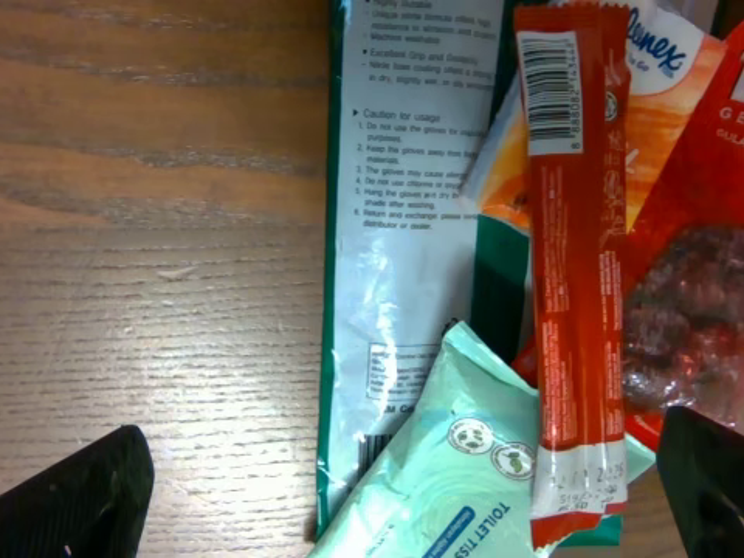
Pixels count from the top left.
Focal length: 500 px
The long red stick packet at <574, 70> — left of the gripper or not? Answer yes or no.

no

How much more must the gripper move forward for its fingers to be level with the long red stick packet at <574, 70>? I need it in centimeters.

7.4

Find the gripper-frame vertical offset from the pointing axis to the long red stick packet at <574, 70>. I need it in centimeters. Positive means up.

6.6

